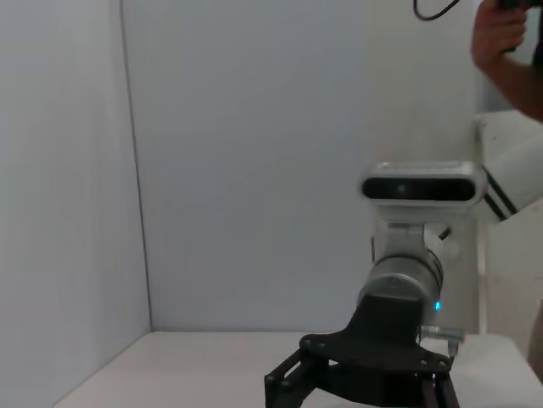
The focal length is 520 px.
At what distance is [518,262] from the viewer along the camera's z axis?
148.5 cm

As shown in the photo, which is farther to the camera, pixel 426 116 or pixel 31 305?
pixel 426 116

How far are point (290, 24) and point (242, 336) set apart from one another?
0.480 m

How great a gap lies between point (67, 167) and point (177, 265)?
25.4 cm

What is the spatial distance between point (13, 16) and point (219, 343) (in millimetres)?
527

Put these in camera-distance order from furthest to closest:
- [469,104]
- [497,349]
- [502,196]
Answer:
[469,104] > [497,349] > [502,196]

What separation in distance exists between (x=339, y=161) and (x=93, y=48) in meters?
0.383

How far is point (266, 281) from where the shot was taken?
31.87 inches

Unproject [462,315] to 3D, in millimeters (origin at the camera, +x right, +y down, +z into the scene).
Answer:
(583, 324, 1544)

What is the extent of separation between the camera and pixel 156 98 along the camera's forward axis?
0.803 metres

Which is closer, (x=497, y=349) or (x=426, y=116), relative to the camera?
(x=497, y=349)

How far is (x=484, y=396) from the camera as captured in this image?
1.948 feet

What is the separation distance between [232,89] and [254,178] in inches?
5.38

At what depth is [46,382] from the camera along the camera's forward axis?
61.7 cm

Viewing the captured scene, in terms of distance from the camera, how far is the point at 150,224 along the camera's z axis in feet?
2.754

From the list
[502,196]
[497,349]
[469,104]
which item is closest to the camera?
[502,196]

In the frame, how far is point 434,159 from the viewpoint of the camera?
1.462m

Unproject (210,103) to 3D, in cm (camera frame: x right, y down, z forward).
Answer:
(-8.4, -15.7, 78.7)

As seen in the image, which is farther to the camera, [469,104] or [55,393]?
[469,104]

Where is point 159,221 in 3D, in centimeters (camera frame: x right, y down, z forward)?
(-17.3, 2.4, 83.6)

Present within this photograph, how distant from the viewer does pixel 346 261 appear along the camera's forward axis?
77.6 centimetres

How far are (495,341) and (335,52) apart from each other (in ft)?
1.548

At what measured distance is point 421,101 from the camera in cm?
144.5
